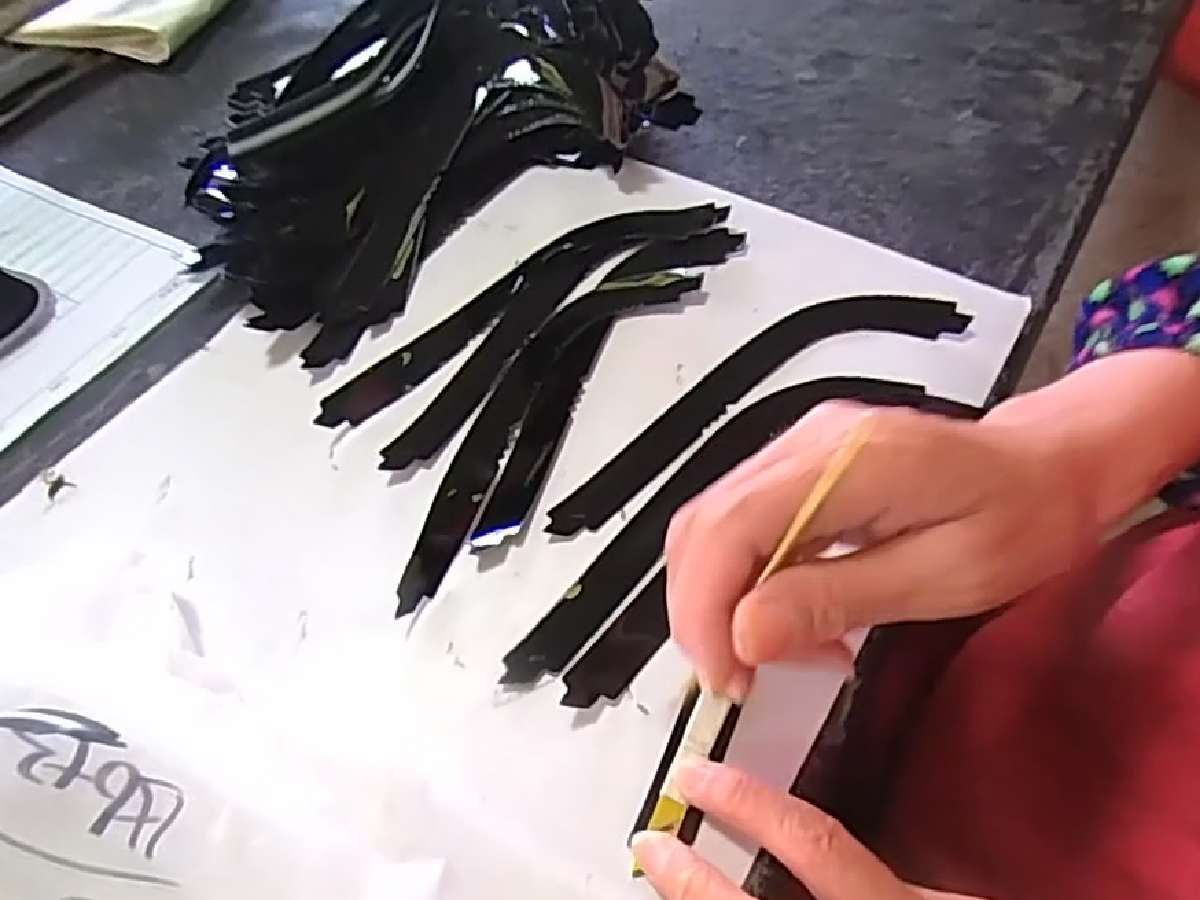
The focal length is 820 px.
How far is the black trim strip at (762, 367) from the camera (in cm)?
34.6
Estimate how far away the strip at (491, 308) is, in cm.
38.2
